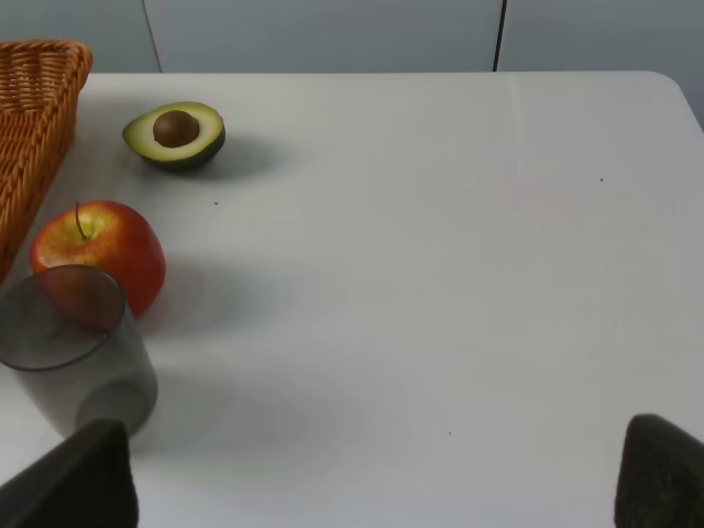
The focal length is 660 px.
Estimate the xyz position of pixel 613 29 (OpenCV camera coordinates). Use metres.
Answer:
(0.313, -0.283, 0.793)

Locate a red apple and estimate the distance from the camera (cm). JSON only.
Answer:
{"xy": [100, 249], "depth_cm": 41.4}

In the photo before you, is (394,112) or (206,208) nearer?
(206,208)

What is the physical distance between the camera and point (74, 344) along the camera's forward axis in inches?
16.04

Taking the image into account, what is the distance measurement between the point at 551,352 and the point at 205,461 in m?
0.23

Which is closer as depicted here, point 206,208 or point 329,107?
point 206,208

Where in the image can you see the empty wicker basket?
(39, 122)

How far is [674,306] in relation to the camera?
462mm

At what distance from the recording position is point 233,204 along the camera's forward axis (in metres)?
0.54

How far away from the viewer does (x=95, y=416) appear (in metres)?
0.37

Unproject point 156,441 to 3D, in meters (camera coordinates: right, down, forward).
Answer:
(-0.116, 0.104, 0.402)

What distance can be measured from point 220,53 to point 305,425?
1.962ft

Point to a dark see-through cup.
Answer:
[76, 352]

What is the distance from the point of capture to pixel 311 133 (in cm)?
59.9

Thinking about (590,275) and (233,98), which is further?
(233,98)

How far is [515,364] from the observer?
1.420 feet

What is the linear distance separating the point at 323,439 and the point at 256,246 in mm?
170

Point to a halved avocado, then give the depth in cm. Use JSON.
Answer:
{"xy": [174, 134], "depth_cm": 54.1}

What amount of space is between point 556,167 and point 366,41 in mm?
364

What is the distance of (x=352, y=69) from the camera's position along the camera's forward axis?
857mm

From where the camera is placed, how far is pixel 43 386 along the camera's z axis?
333 millimetres
